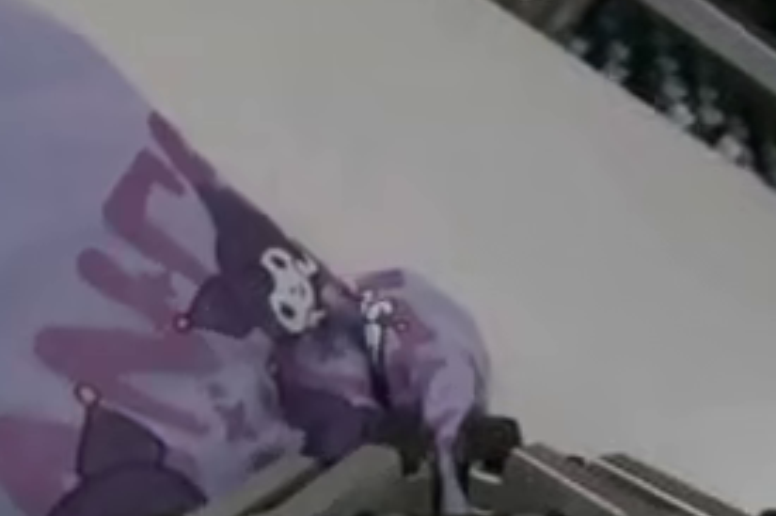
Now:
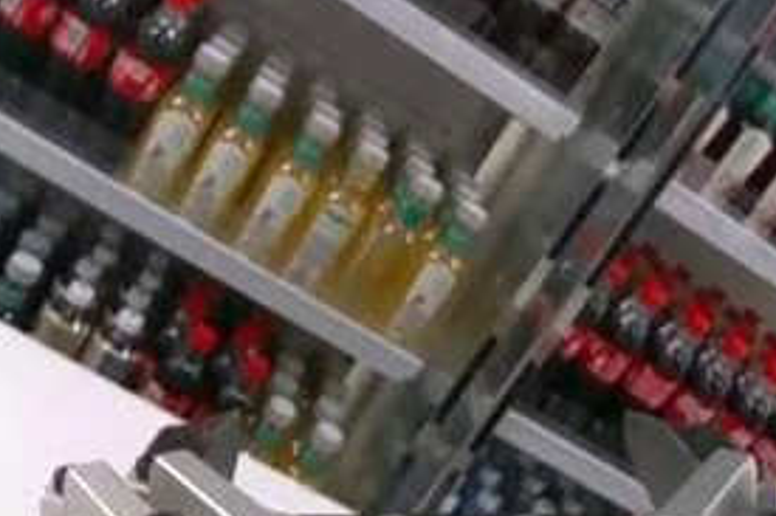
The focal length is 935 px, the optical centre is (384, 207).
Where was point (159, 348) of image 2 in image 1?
out of view
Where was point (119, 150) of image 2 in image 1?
out of view
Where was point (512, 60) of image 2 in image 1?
out of view
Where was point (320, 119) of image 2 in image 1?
out of view
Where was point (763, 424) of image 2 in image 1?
out of view
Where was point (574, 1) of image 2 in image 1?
out of view
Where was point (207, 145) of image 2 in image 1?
out of view
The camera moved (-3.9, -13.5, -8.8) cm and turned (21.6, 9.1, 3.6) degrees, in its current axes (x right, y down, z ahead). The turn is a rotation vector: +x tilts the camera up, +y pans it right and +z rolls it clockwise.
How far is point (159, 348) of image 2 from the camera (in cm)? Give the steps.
In image 1: out of view, so can't triangulate
Depth by eye ≈ 114.5 cm
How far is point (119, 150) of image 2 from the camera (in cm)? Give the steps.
In image 1: out of view, so can't triangulate
Depth by eye ≈ 108.7 cm
